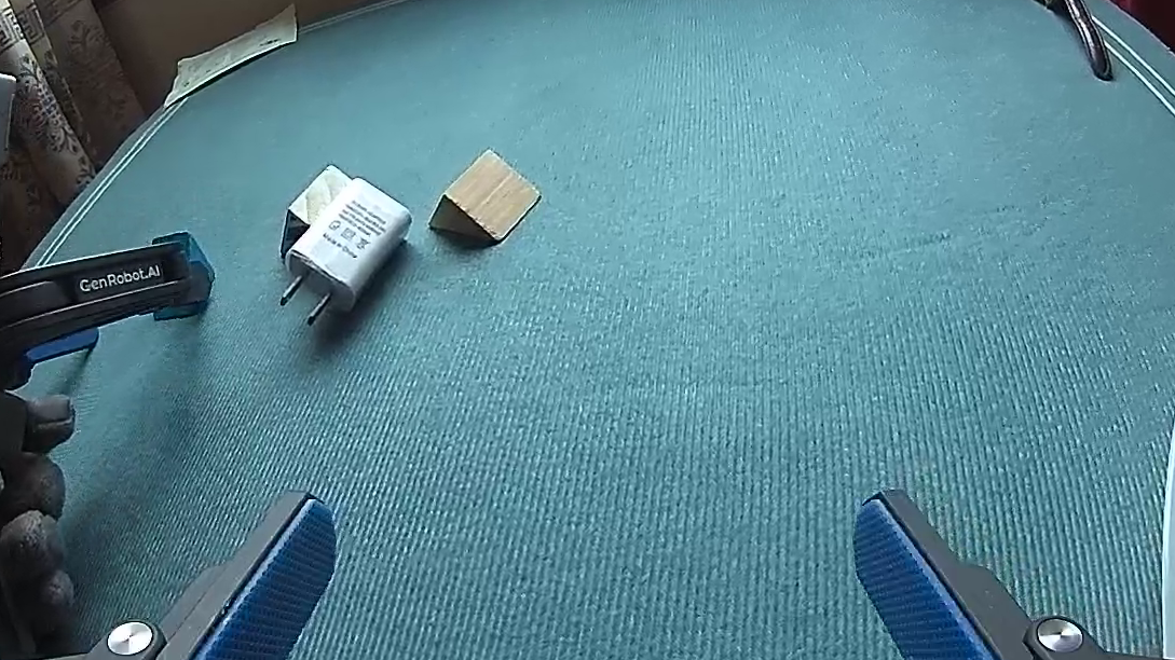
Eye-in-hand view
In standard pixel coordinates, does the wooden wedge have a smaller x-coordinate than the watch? Yes
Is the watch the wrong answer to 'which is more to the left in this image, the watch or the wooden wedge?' Yes
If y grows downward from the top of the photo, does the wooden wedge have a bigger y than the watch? Yes
